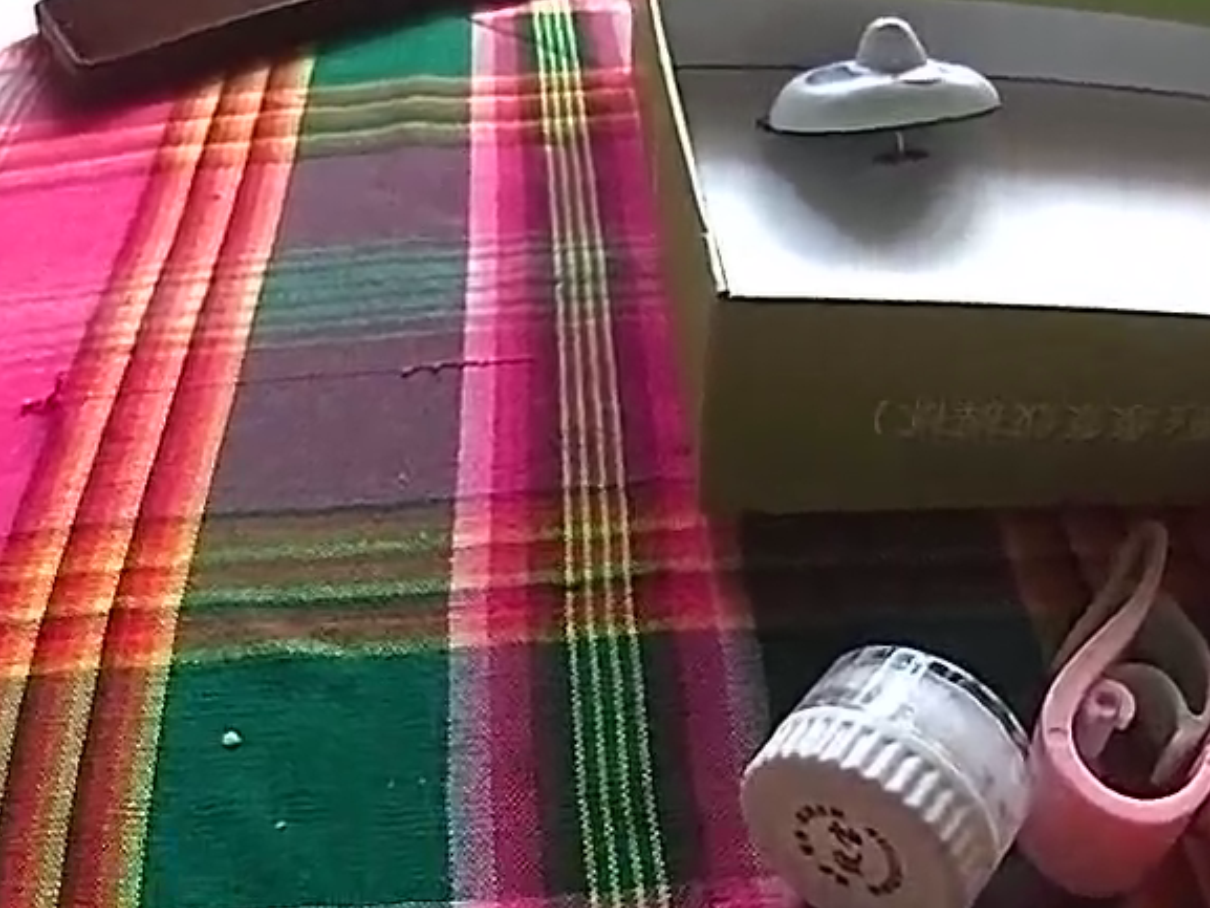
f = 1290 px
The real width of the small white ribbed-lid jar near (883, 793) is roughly 2.5 centimeters.
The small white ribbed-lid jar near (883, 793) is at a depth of 11.9 centimeters.
